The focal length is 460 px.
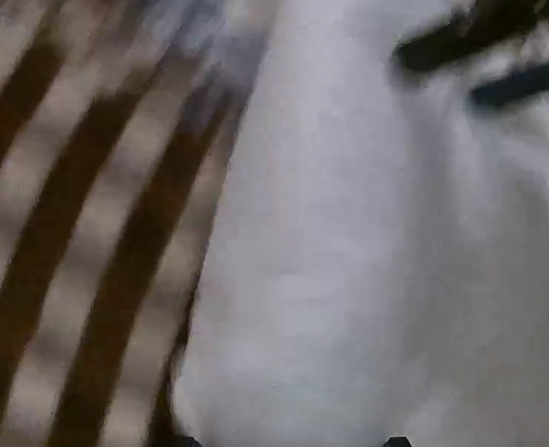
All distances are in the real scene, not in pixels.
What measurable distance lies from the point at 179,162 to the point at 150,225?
0.022m

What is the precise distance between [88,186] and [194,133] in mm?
39

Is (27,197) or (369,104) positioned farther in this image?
(369,104)

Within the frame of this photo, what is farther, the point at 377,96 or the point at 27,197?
the point at 377,96

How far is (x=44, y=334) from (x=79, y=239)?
2.8cm

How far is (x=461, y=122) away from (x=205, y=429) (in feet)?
0.575

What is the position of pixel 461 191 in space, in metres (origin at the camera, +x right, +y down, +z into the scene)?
(0.080, -0.017, 0.187)

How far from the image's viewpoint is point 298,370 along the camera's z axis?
12.6 cm

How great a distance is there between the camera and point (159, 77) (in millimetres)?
143

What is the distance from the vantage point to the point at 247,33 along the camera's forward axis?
167mm

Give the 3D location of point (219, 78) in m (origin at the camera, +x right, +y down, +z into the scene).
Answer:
(-0.019, -0.052, 0.155)

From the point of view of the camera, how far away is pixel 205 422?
0.116 meters

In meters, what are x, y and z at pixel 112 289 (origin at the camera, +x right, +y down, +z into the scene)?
(-0.045, 0.017, 0.119)

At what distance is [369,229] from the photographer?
153 mm

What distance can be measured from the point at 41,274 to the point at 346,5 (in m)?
0.160

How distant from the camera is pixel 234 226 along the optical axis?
0.138 meters

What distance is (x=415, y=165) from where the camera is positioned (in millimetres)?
174

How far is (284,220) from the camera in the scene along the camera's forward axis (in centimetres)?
14.0

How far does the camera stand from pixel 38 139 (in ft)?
0.388

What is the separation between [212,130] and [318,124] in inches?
1.41

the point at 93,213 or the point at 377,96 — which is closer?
the point at 93,213
